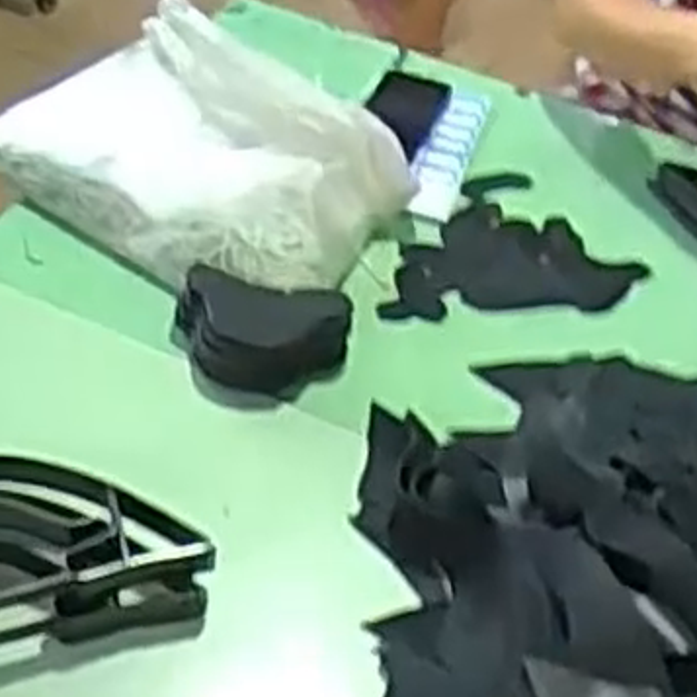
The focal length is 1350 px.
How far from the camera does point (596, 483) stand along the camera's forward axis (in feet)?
3.24

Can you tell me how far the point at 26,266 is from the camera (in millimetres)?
1073

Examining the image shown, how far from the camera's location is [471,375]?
107.7cm

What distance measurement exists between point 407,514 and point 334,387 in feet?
0.45

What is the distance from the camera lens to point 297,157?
112.8 cm

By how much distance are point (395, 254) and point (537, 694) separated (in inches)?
16.47

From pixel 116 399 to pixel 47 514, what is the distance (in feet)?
0.60

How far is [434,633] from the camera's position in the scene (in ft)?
2.94

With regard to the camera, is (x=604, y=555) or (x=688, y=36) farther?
(x=688, y=36)

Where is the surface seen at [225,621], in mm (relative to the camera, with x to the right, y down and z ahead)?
(-81, 179, 887)

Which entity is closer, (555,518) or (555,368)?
(555,518)

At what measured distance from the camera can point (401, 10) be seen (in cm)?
254.4

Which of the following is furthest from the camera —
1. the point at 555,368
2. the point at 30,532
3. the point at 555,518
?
the point at 555,368

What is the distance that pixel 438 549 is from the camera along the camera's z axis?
935 millimetres

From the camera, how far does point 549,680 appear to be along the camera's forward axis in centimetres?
87.9

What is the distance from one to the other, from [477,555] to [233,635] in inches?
6.98

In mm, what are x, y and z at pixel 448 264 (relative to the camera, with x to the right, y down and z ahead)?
(84, -71, 1158)

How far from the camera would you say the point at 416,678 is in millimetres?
876

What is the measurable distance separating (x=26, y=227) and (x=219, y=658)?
41.4 cm

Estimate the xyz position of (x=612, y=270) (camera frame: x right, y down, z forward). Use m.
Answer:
(0.228, -0.068, 1.194)

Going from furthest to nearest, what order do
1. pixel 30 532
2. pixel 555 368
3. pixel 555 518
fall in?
pixel 555 368
pixel 555 518
pixel 30 532

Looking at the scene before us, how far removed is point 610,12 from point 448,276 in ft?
0.88
